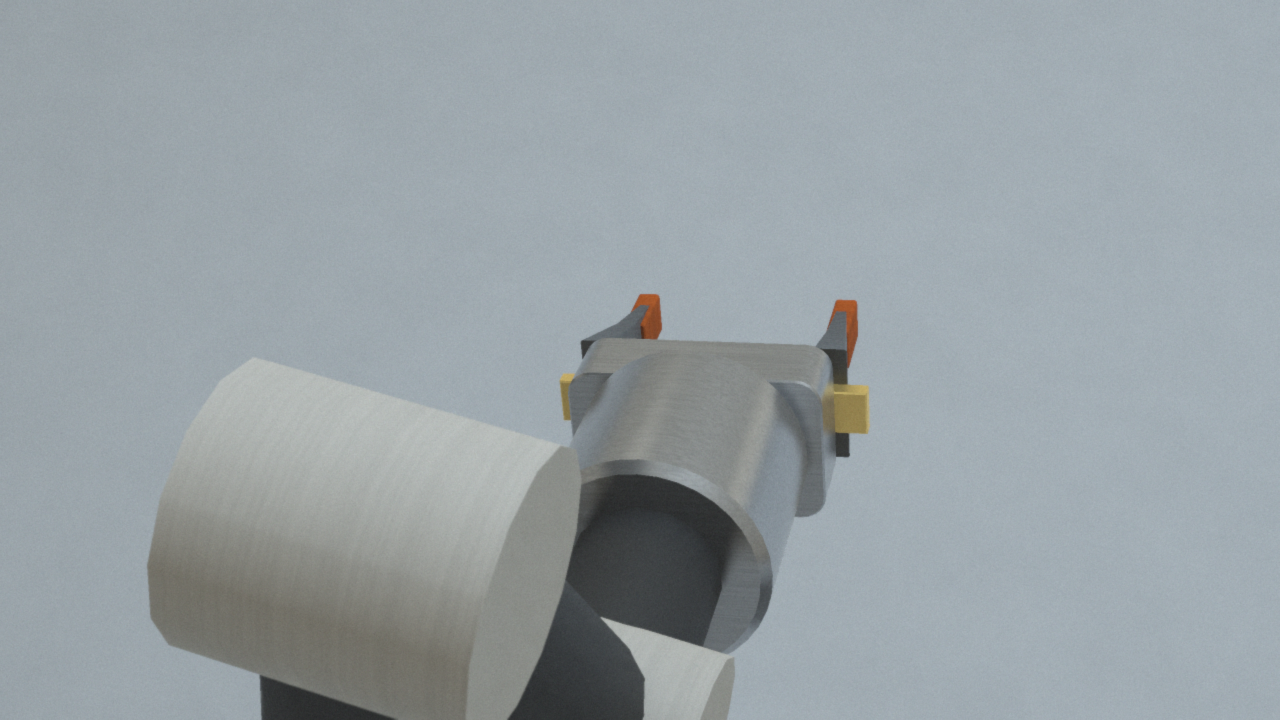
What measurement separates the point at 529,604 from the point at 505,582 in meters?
0.022

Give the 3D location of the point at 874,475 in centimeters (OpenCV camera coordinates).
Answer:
(13.3, 6.6, 112.0)

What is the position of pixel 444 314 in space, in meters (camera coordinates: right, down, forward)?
(-0.119, -0.028, 1.199)

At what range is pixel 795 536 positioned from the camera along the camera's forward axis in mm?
1089

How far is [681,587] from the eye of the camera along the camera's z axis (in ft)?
1.716

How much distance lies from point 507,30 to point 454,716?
3.588 ft

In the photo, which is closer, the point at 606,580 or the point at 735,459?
the point at 606,580

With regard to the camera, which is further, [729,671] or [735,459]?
[735,459]

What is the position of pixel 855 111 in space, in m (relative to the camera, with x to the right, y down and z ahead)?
(0.147, -0.169, 1.341)

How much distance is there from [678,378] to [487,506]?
0.248m

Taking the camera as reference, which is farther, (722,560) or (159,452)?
(159,452)

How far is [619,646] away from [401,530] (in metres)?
0.134

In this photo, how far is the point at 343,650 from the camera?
13.42 inches

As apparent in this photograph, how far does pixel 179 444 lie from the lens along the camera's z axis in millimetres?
1123

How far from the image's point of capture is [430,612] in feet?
1.094

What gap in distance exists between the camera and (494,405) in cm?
114.9

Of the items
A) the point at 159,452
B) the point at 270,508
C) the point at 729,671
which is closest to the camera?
the point at 270,508

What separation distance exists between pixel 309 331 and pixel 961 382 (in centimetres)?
39.2

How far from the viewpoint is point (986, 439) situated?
3.743ft

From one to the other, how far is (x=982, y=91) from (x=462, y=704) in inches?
42.62

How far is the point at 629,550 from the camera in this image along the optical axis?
0.528m

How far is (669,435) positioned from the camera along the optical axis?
553 mm

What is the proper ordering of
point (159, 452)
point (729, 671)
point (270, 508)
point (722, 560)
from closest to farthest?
point (270, 508)
point (729, 671)
point (722, 560)
point (159, 452)
